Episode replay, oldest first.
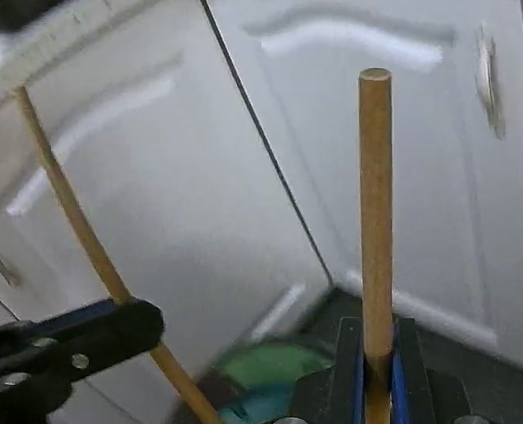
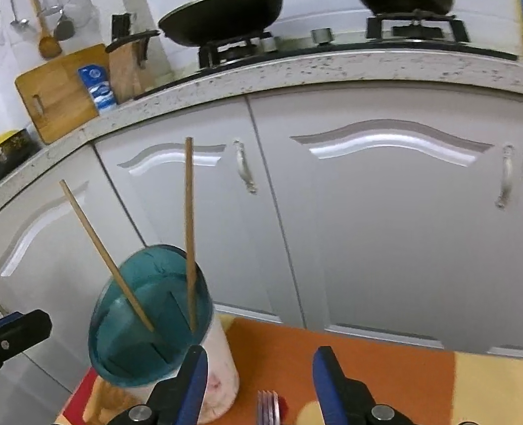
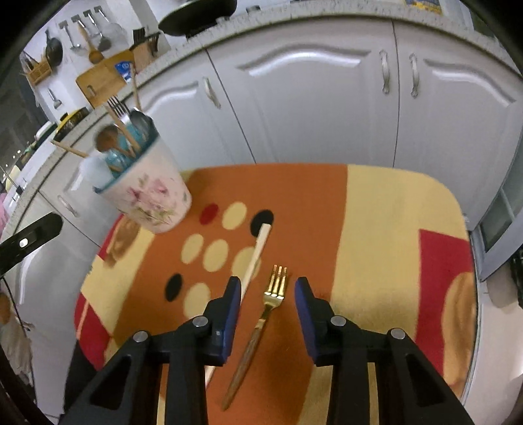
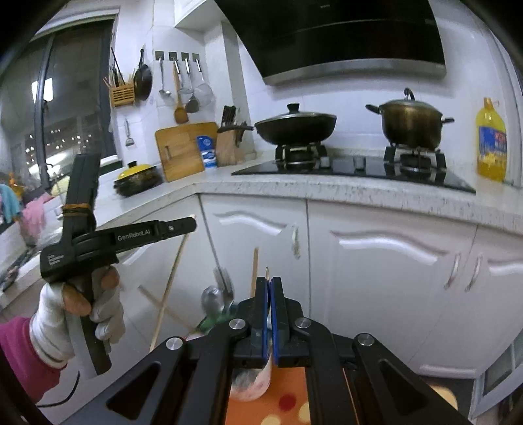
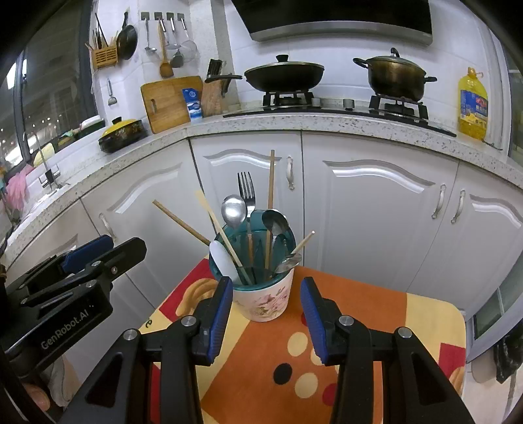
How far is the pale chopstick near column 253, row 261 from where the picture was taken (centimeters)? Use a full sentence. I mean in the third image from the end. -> The pale chopstick near column 253, row 261 lies at roughly 19.9 cm from the camera.
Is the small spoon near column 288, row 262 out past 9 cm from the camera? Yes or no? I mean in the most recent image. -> yes
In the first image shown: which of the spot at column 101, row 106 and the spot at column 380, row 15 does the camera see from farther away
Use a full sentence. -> Of the spot at column 101, row 106 and the spot at column 380, row 15, the one sitting further away is the spot at column 101, row 106.
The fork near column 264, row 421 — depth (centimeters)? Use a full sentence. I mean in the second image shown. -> Relative to the camera, the fork near column 264, row 421 sits at a depth of 23.1 cm.
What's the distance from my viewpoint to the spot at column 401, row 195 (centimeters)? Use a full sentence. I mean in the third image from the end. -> Seen from the camera, the spot at column 401, row 195 lies at a depth of 18.9 cm.
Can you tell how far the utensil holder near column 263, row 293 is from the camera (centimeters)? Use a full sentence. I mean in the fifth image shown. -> The utensil holder near column 263, row 293 lies at roughly 24.1 cm from the camera.
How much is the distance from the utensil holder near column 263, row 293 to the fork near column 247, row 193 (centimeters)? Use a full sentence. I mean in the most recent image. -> The segment joining the utensil holder near column 263, row 293 and the fork near column 247, row 193 has a length of 15.0 cm.
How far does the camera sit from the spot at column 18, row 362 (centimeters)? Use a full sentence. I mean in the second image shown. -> From the look of it, the spot at column 18, row 362 is 46.3 cm from the camera.
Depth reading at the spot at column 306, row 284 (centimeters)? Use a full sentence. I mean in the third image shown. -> The image puts the spot at column 306, row 284 at a depth of 11.0 cm.
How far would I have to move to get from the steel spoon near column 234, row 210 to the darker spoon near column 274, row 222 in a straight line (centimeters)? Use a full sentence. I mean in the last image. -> The segment joining the steel spoon near column 234, row 210 and the darker spoon near column 274, row 222 has a length of 6.4 cm.
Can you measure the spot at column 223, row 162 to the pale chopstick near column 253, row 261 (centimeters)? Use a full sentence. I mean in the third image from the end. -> The distance separating the spot at column 223, row 162 and the pale chopstick near column 253, row 261 is roughly 59.6 cm.
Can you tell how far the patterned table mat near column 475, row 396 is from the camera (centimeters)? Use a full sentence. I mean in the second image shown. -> The patterned table mat near column 475, row 396 sits 19.5 cm from the camera.
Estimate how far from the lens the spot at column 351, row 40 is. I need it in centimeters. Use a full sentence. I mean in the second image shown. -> The spot at column 351, row 40 sits 81.5 cm from the camera.
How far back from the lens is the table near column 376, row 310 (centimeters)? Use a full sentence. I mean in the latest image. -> The table near column 376, row 310 is at a depth of 28.9 cm.
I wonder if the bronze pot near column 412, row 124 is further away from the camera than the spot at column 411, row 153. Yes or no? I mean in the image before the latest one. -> no
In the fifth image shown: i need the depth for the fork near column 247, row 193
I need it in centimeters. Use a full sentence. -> Relative to the camera, the fork near column 247, row 193 sits at a depth of 30.0 cm.
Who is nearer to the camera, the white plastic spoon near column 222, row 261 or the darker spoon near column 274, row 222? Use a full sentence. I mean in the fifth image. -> Of the two, the white plastic spoon near column 222, row 261 and the darker spoon near column 274, row 222, the one nearest the camera is the white plastic spoon.
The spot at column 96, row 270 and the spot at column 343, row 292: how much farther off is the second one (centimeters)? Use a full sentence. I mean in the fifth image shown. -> The depth gap between the spot at column 96, row 270 and the farther spot at column 343, row 292 is 24.8 cm.
